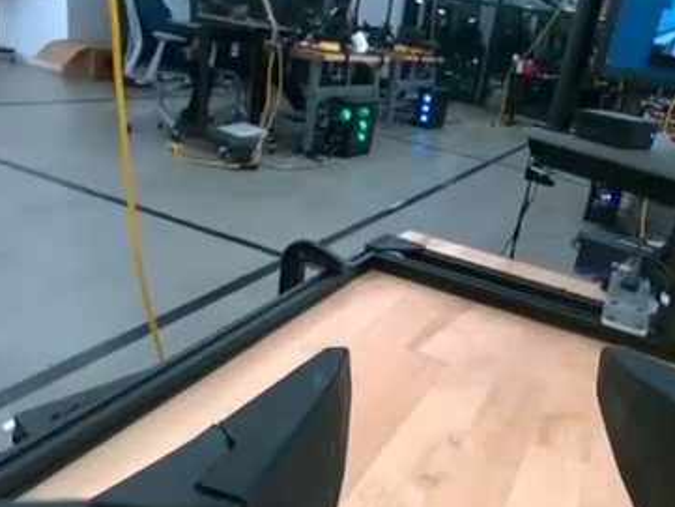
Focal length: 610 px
closer to viewer pixel <623, 180> vs pixel <316, 296>: Pixel <316, 296>
pixel <96, 49> depth (from camera): 576 cm
farther target (pixel <77, 318>, pixel <176, 191>): Pixel <176, 191>
farther one between pixel <202, 40> and pixel <139, 197>: Pixel <202, 40>
